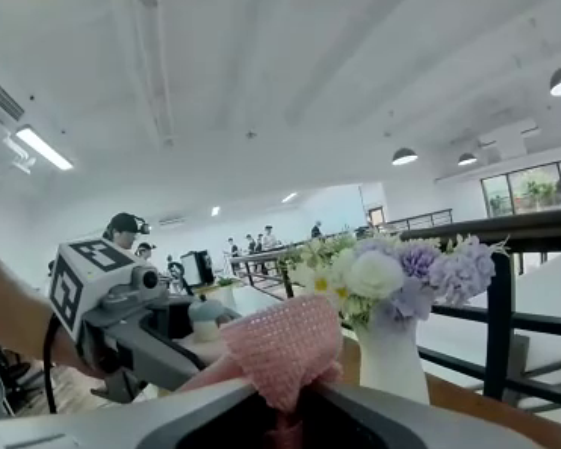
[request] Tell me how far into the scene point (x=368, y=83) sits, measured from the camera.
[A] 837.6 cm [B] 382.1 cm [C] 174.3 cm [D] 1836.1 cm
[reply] B
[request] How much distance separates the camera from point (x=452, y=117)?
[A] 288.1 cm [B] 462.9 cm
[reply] B
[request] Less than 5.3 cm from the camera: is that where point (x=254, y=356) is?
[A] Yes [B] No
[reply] B
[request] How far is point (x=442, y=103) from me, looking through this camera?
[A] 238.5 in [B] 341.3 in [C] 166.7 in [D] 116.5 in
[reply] C
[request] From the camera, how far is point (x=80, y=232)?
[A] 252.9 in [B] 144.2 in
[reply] B
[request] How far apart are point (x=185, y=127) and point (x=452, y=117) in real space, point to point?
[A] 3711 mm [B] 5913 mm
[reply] B
